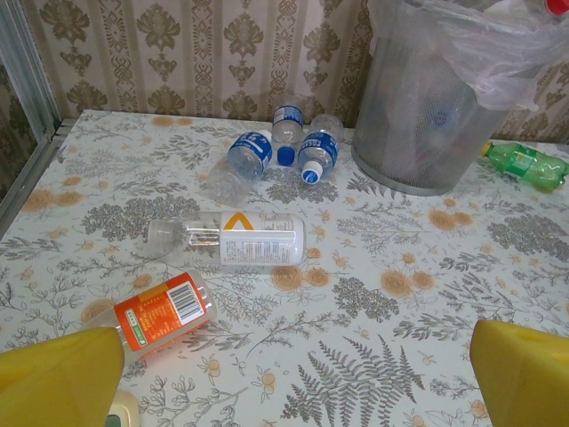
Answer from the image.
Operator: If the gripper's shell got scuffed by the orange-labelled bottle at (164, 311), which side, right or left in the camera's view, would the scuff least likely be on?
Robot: right
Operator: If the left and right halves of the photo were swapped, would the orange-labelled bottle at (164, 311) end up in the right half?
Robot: yes
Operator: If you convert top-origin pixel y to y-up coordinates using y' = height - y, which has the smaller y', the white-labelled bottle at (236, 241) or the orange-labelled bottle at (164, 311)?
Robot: the orange-labelled bottle
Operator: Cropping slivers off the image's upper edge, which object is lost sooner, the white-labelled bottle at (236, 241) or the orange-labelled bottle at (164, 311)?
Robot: the white-labelled bottle
